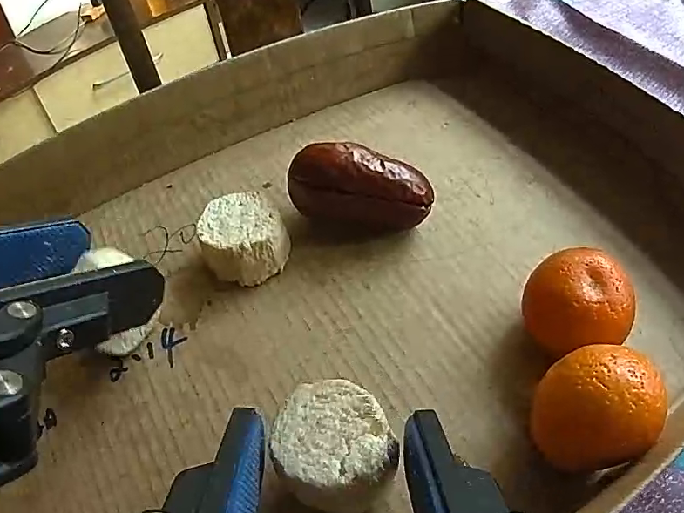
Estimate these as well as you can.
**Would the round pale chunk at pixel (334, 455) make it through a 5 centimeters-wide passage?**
yes

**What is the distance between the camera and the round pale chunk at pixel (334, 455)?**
10.9 centimeters

